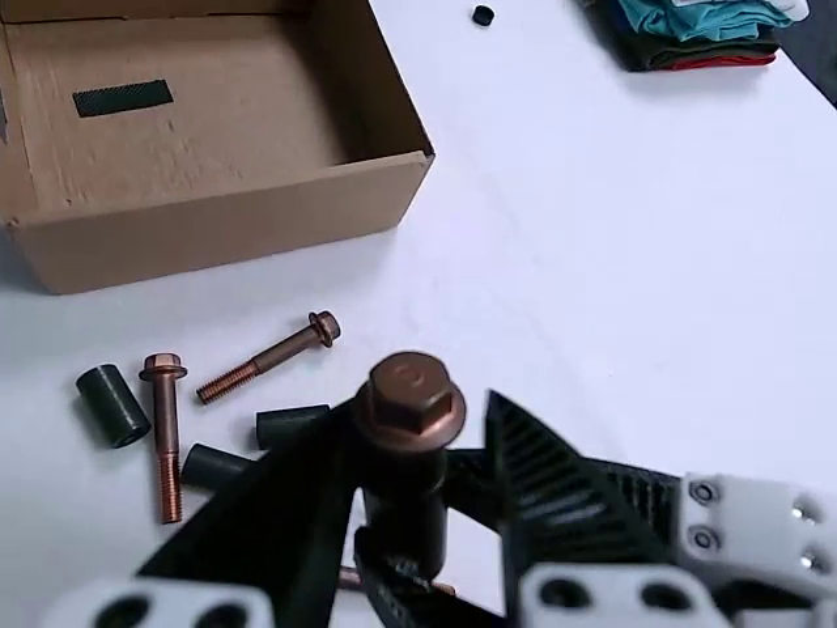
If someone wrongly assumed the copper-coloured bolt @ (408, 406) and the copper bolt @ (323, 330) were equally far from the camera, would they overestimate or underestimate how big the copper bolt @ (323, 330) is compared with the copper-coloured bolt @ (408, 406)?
underestimate
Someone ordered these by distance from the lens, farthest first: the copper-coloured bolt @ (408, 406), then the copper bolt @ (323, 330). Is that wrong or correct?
wrong
